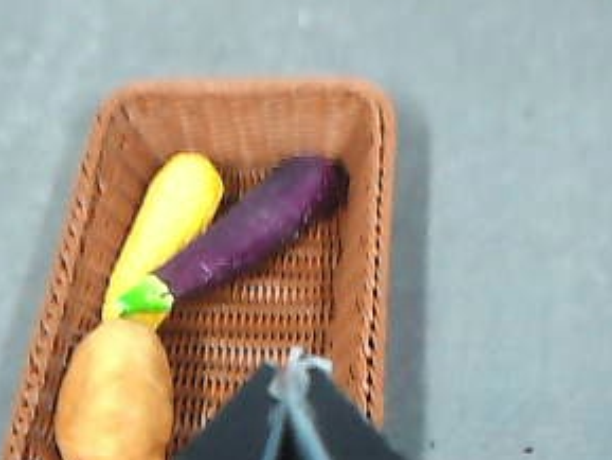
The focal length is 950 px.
How far off is the surface at (x=70, y=295) from whoever took this picture?
A. 30 centimetres
B. 166 centimetres
C. 53 centimetres
D. 94 centimetres
C. 53 centimetres
is the surface at (x=45, y=444) more distant from the lens than the surface at (x=496, y=9)
A. No
B. Yes
A. No
Could you check if the surface at (x=153, y=155) is closer to the camera than 44 centimetres?
A. No
B. Yes
A. No
depth of the surface at (x=299, y=272)
A. 211 centimetres
B. 111 centimetres
C. 59 centimetres
C. 59 centimetres
What's the z-distance of the surface at (x=365, y=293) from the camera?
A. 36 centimetres
B. 51 centimetres
B. 51 centimetres
